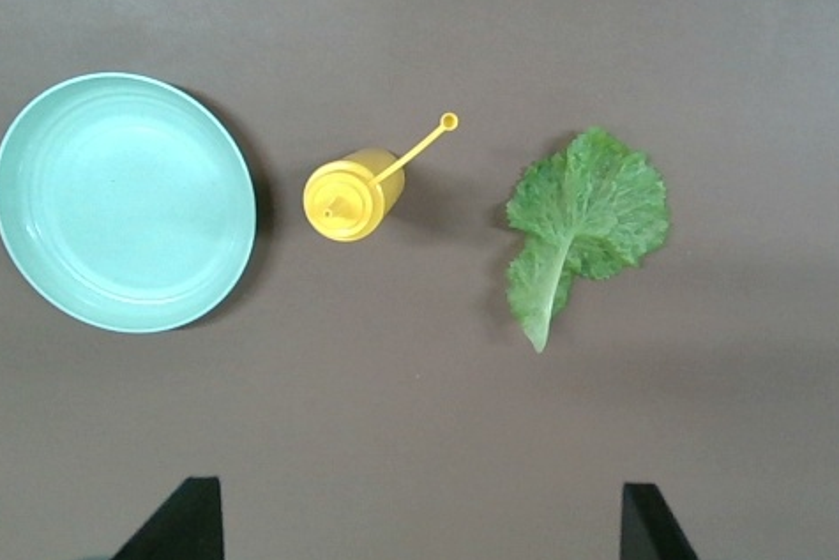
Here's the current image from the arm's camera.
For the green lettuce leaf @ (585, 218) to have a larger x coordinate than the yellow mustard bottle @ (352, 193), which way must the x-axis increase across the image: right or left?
Right.
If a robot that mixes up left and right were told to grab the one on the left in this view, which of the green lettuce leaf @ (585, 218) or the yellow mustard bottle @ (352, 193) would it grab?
The green lettuce leaf.
